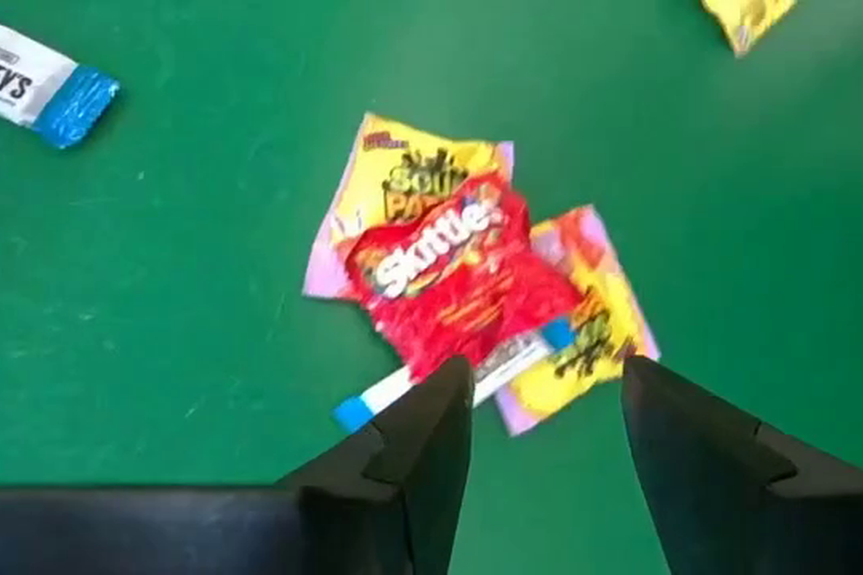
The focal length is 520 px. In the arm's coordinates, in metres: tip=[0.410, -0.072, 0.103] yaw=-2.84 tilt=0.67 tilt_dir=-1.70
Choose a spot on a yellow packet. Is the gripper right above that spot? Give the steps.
Yellow packet: pixel (739, 26)
Where the gripper would land: (447, 403)
Gap right in the picture ≈ 0.168 m
Gap up in the picture ≈ 0.222 m
Picture right, in the arm's axes = (cos(yaw), sin(yaw)) = (cos(-2.84), sin(-2.84)) = (-0.955, -0.297)
Picture up, in the arm's axes = (-sin(yaw), cos(yaw)) = (0.297, -0.955)
Move = gap right × picture right + gap up × picture up = 0.168 × (-0.955, -0.297) + 0.222 × (0.297, -0.955) = (-0.095, -0.262) m
Target = tip + move = (0.410, -0.072) + (-0.095, -0.262) = (0.315, -0.334) m
Distance to move = √((-0.095)² + (-0.262)²) = 0.279 m
Lined up (within 0.02 m)? 0.279 ≥ 0.02, so no
